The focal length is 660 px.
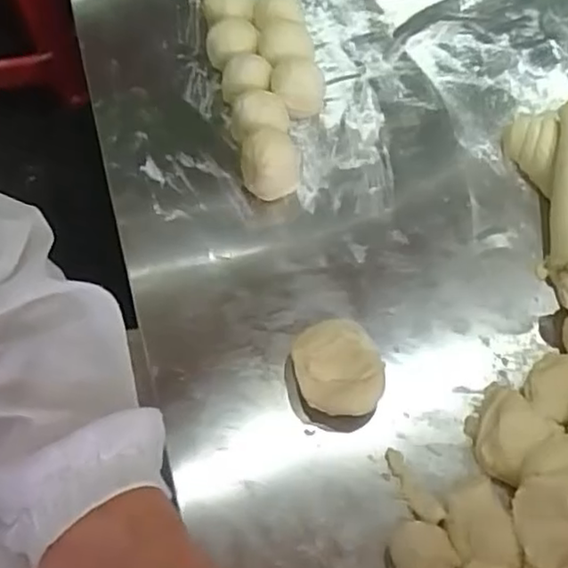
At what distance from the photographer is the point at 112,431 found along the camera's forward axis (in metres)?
0.304

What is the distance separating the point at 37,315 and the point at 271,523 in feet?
0.772

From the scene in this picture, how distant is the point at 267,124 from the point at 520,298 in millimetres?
264

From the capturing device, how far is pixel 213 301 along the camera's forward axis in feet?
1.808

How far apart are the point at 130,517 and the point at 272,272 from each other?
11.90 inches

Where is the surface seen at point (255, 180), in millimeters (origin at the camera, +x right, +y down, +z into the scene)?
(-25, -91, 578)

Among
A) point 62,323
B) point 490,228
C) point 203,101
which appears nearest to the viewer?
point 62,323

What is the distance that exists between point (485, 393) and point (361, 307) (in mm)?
117

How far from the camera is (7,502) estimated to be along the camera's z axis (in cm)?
30.1

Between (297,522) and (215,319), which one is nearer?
(297,522)

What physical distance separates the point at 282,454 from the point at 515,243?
27.2cm

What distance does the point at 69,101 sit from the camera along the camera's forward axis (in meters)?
1.672

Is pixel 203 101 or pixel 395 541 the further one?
pixel 203 101

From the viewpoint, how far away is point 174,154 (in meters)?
0.623

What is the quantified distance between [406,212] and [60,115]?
4.375 feet

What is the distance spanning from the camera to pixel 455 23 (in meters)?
0.722

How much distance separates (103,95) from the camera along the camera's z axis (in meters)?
0.675

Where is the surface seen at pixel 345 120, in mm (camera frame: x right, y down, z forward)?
(62, -163, 648)

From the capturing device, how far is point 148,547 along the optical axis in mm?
274

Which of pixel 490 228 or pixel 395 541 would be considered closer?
pixel 395 541

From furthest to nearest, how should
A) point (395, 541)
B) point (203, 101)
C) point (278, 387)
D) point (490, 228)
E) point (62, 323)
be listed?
point (203, 101) → point (490, 228) → point (278, 387) → point (395, 541) → point (62, 323)

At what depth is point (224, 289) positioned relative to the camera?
55.6 centimetres

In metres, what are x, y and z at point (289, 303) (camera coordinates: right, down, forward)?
(0.005, 0.016, 0.550)
